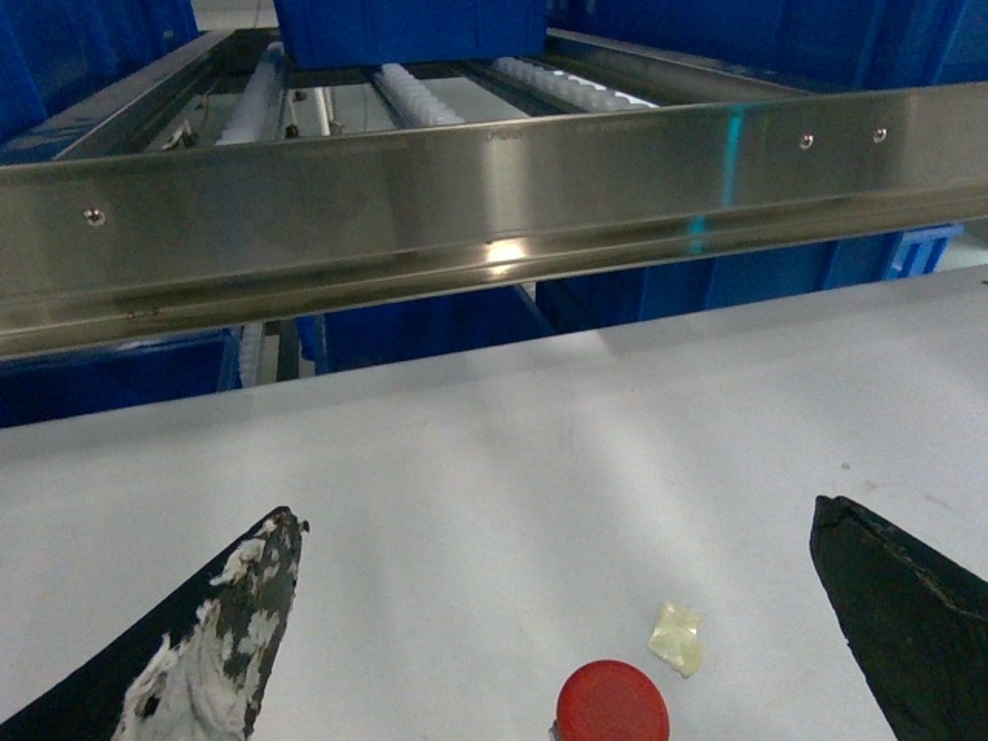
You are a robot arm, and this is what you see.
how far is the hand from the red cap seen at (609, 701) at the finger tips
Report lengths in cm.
14.2 cm

